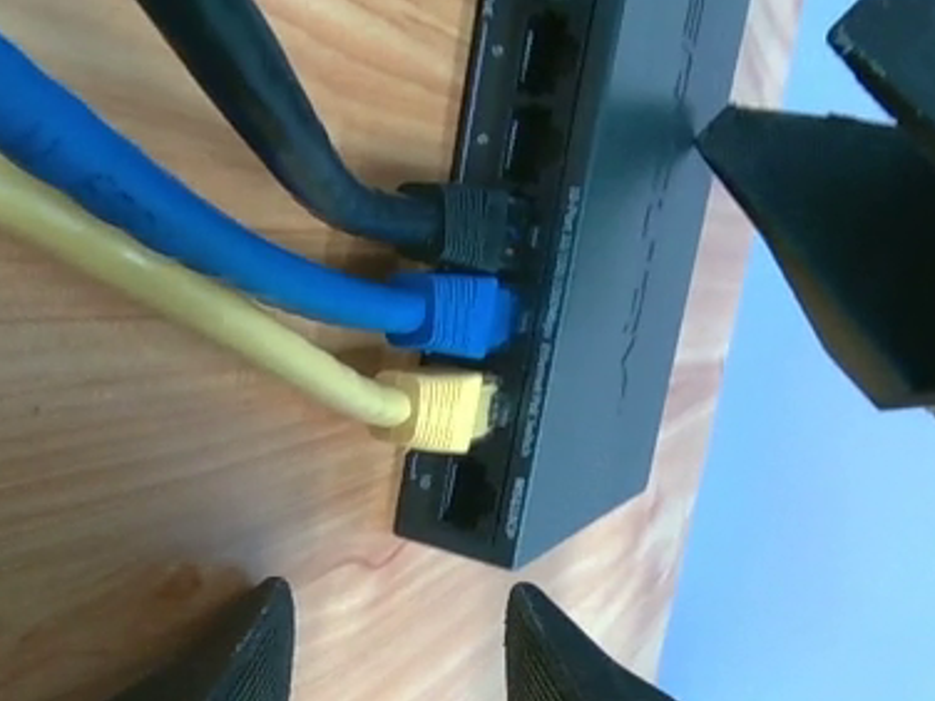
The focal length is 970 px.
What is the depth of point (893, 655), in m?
0.544
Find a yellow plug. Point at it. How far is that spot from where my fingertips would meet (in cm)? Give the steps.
Where the fingertips would meet: at (394, 618), depth ≈ 14.9 cm
Yellow plug: at (453, 401), depth ≈ 15.2 cm
Forward = object depth - fingertip depth = 15.2 - 14.9 = 0.3 cm
Right of the fingertips ≈ 0.9 cm
Down from the fingertips ≈ -3.3 cm
Total distance = √(forward² + right² + down²) = √(0.3² + 0.9² + (-3.3)²) = 3.4 cm
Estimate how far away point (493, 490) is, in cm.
17.5
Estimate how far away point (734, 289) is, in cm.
45.8
